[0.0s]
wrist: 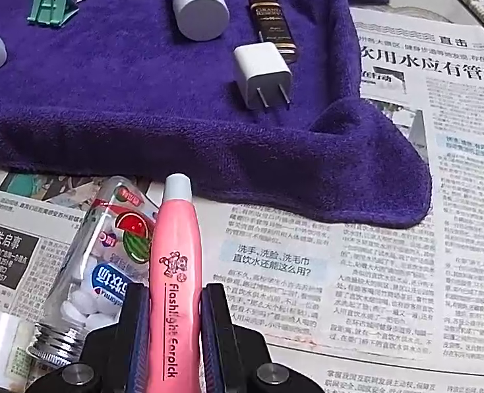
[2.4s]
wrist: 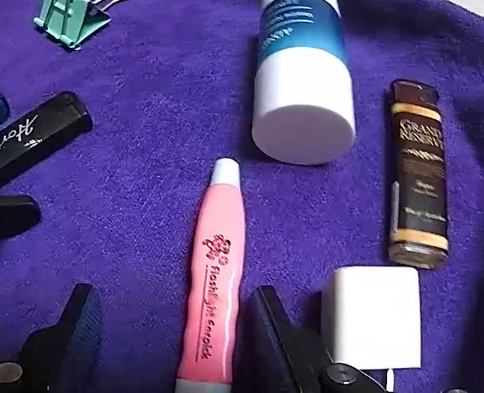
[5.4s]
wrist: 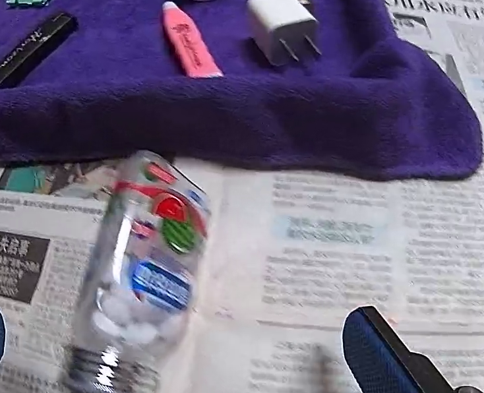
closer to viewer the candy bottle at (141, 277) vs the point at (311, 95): the candy bottle at (141, 277)
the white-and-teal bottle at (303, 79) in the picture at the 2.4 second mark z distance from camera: 12.6 centimeters
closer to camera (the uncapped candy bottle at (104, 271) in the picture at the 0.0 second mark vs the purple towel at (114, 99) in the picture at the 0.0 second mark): the uncapped candy bottle
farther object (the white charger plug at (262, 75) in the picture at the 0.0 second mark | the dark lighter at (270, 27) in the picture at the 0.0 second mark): the dark lighter
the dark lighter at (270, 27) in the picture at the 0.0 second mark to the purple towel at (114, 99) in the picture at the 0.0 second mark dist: 11.6 centimeters
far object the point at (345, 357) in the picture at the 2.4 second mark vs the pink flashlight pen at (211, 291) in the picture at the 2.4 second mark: the pink flashlight pen at (211, 291) in the picture at the 2.4 second mark
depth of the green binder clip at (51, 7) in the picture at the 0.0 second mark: 27.9 centimeters
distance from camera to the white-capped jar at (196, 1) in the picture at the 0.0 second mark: 23.9 centimeters
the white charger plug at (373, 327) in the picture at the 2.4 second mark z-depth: 10.1 centimeters
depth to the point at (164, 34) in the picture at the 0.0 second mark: 27.0 centimeters
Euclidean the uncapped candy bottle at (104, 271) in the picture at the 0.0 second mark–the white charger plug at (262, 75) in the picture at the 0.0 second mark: 12.9 centimeters
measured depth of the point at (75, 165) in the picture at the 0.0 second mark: 19.9 centimeters
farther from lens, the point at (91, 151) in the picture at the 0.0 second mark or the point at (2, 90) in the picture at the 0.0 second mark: the point at (2, 90) in the picture at the 0.0 second mark
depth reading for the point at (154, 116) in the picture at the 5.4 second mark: 15.5 centimeters
